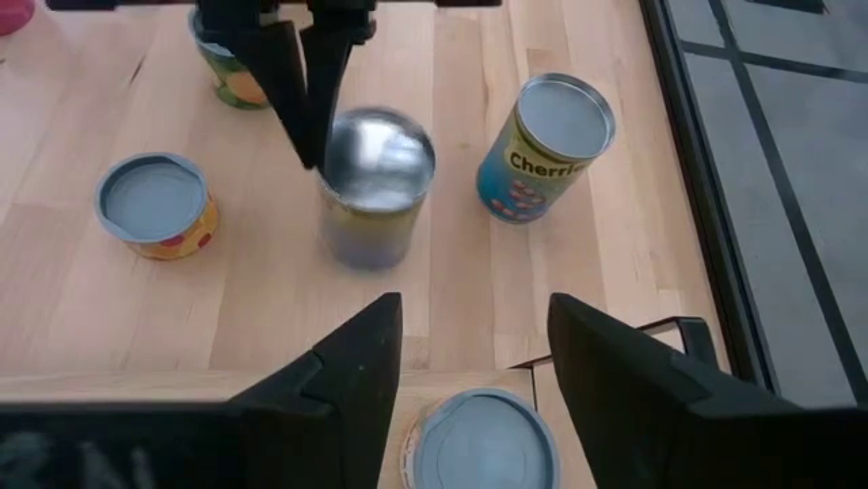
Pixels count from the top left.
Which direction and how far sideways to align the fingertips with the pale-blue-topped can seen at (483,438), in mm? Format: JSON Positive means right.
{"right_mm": 11}
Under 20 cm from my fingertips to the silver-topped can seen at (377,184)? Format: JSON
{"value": true}
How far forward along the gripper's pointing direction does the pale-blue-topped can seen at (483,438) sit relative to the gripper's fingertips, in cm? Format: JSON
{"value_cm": 5.5}
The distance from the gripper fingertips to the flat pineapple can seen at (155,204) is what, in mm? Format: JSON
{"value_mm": 257}
